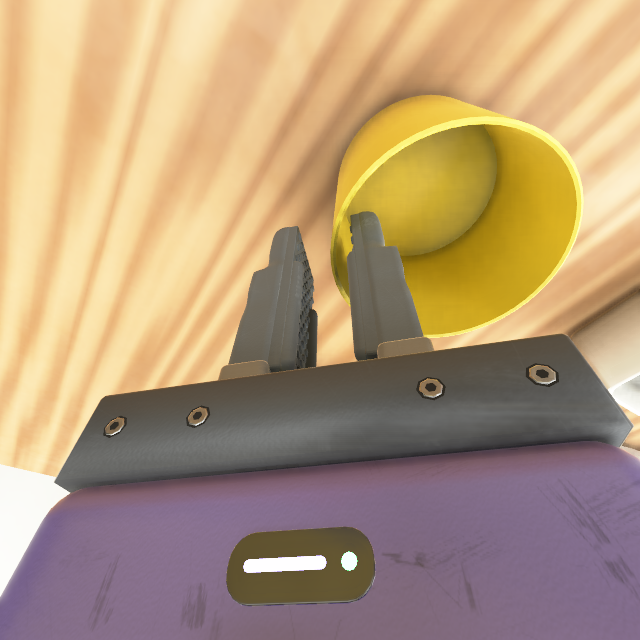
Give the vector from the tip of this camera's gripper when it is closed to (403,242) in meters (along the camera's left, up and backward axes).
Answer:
(-0.042, 0.014, -0.048)

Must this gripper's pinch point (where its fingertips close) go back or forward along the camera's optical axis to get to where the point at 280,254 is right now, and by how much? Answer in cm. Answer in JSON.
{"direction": "back", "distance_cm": 2.3}

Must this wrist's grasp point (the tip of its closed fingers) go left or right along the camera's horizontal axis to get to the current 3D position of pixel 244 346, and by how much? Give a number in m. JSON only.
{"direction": "left", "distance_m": 0.025}

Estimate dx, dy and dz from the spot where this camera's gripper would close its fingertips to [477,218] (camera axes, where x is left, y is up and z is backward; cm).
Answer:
(-7.9, 2.4, -3.9)

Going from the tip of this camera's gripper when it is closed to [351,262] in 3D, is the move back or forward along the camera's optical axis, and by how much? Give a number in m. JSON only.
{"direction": "back", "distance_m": 0.036}

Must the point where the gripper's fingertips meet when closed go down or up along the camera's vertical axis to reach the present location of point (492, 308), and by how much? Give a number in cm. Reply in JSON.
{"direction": "down", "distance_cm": 2.5}

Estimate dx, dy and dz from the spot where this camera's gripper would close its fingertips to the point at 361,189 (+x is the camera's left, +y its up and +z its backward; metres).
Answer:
(-0.016, 0.036, -0.029)

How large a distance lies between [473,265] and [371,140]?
3.28 inches

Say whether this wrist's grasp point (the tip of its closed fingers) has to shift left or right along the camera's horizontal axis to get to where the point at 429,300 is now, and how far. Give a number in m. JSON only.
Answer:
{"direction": "right", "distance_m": 0.050}

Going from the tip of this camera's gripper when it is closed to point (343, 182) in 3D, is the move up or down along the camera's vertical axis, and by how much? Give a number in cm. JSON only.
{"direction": "up", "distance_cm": 2.5}

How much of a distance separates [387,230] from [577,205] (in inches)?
3.53

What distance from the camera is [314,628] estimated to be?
40mm

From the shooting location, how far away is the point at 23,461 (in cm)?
38.6

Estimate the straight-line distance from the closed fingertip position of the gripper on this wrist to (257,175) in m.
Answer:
0.067

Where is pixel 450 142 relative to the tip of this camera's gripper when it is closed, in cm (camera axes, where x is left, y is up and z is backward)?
(-5.6, 5.3, -1.4)

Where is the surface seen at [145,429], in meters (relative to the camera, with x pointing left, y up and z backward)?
(0.033, -0.021, -0.068)

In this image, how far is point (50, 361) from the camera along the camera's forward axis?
0.917ft

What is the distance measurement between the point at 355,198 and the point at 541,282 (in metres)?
0.094

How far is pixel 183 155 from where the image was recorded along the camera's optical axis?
178 millimetres

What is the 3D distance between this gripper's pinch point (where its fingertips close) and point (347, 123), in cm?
6.6
